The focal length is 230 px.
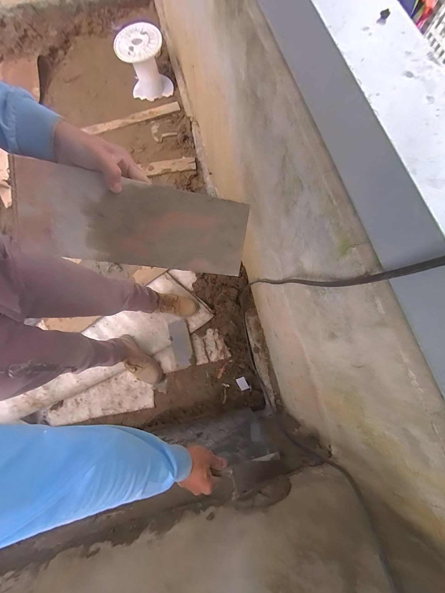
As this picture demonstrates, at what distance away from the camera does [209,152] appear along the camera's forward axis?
132.1 centimetres

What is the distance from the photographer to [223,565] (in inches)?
14.72

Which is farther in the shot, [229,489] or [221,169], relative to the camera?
[221,169]

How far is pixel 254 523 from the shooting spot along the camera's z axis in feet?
1.471

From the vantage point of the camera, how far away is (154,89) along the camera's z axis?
1607 millimetres

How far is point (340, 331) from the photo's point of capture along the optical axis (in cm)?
42.1

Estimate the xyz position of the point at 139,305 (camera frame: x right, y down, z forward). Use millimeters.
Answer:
(-343, 36, 920)

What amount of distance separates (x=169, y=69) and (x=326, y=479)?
2.681 metres

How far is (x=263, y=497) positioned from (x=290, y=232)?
60.1 centimetres

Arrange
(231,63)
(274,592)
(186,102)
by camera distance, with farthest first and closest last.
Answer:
(186,102) → (231,63) → (274,592)

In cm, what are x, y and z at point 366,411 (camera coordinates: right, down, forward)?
(26.1, 21.0, 40.9)

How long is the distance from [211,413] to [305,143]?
1.157 m

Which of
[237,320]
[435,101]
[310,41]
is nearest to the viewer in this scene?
[435,101]

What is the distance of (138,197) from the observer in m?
0.352

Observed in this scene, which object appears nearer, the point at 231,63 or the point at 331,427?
the point at 331,427

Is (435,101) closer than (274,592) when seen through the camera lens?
Yes

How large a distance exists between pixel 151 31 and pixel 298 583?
2.462 m

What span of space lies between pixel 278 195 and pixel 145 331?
943mm

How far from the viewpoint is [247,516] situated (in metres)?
0.470

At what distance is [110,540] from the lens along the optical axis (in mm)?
497

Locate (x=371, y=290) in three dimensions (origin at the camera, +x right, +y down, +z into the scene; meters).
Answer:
(0.204, -0.008, 0.312)

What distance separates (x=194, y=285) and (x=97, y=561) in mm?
1019

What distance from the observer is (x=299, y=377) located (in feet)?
2.423
